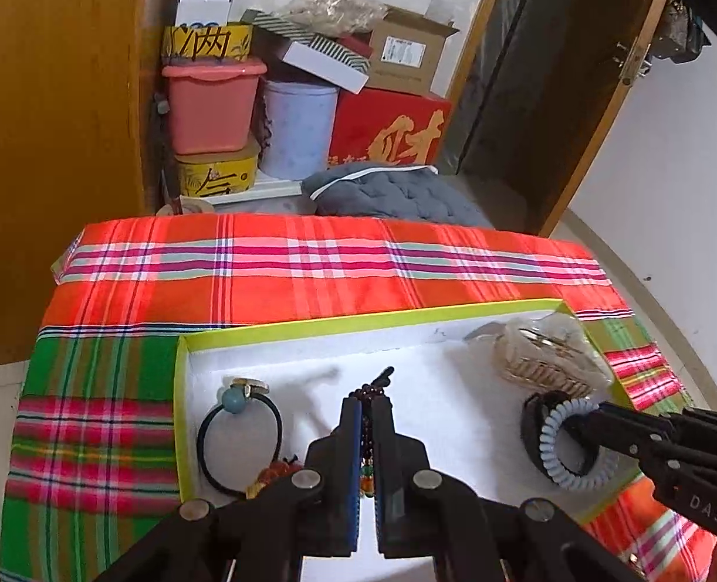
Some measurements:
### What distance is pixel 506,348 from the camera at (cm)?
~22.2 centimetres

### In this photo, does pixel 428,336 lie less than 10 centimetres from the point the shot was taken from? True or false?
false

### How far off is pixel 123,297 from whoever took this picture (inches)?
~8.3 inches

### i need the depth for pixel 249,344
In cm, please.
~18.5 centimetres

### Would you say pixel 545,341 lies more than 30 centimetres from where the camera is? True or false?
false

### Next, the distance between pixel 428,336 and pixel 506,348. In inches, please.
~2.1 inches

